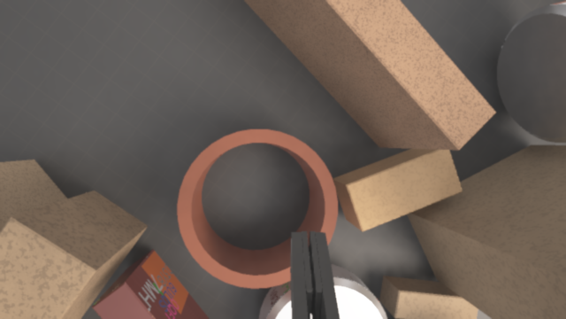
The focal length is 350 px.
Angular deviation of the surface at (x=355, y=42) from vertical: 1°
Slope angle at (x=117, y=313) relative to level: 0°
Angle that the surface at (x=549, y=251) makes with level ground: 90°
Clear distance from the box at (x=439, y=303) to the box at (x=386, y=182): 50 millimetres
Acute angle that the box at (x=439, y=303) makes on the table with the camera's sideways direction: 9°
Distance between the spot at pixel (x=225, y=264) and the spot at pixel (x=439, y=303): 147 millimetres
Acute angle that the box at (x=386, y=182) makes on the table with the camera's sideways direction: 20°
